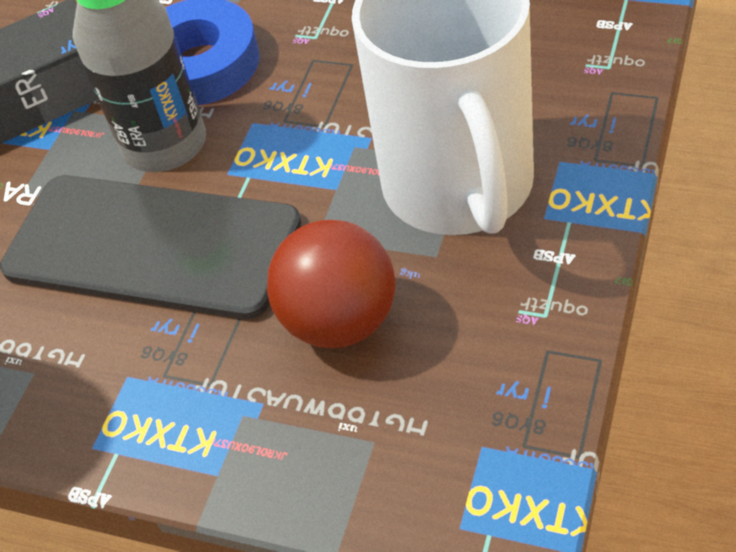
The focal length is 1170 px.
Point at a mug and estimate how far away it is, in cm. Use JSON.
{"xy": [445, 107], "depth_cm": 49.6}
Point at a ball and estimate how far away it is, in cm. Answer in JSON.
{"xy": [330, 284], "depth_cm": 48.8}
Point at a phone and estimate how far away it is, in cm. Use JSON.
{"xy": [151, 245], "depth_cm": 57.2}
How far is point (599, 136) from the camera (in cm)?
59.0
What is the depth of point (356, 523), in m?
0.474
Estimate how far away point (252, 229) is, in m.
0.570
